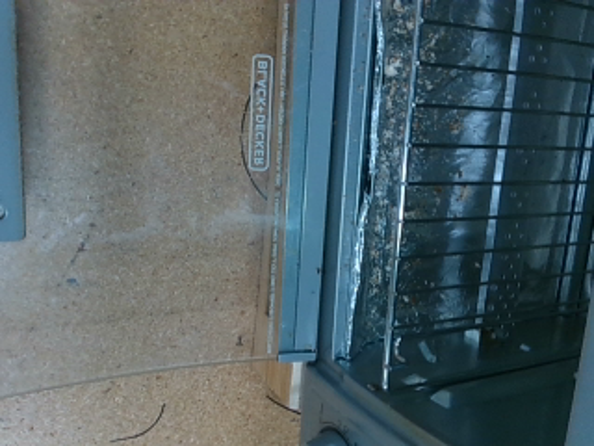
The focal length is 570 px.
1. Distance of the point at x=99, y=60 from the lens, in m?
The depth is 0.320 metres.
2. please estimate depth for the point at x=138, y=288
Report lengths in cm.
Close to 35.9 centimetres.
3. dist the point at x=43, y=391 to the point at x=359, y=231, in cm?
About 21.5 centimetres apart.
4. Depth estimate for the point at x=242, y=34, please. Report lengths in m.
Roughly 0.352 metres.
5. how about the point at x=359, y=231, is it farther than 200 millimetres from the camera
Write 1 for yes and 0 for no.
1
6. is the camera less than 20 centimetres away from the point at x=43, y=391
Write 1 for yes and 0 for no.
0
